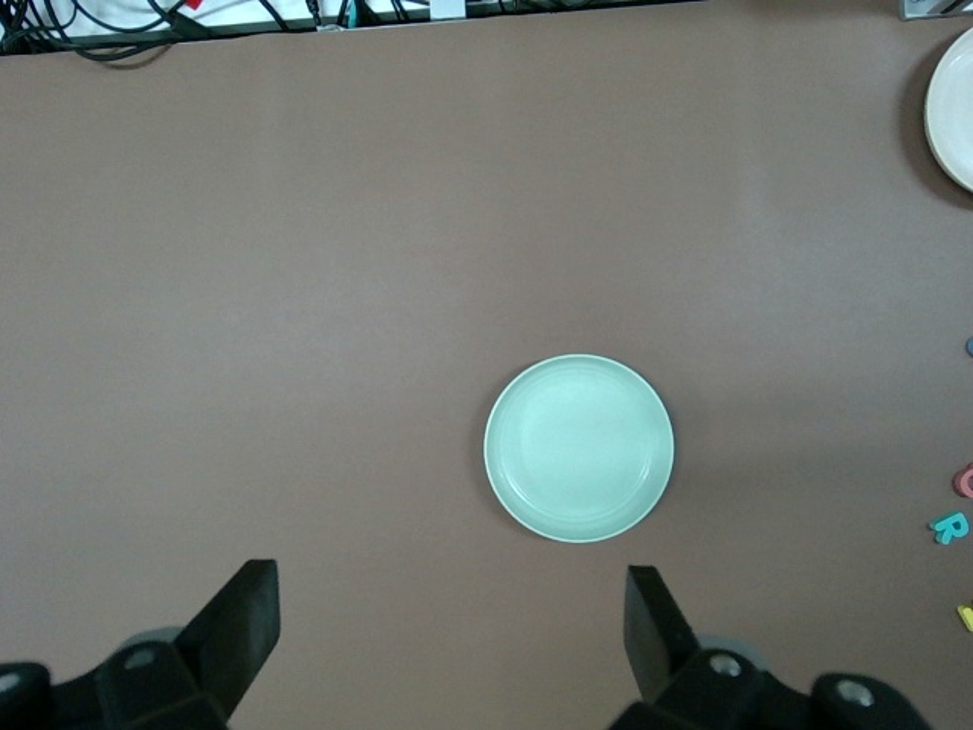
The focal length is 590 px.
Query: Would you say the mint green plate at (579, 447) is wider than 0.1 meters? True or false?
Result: True.
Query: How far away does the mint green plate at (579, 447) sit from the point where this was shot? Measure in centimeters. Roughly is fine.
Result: 64 centimeters.
